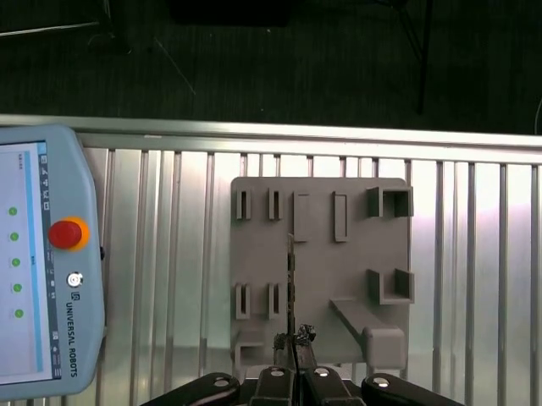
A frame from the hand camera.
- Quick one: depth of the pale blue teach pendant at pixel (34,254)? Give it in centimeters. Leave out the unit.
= 35.9
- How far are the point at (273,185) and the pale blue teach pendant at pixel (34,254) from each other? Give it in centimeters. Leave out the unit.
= 27.2
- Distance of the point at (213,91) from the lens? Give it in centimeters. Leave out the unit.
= 121.1
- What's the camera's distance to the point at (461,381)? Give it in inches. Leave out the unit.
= 15.5
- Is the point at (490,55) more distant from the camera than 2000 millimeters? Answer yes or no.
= No.
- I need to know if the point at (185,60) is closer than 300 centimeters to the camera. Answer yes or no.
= Yes.
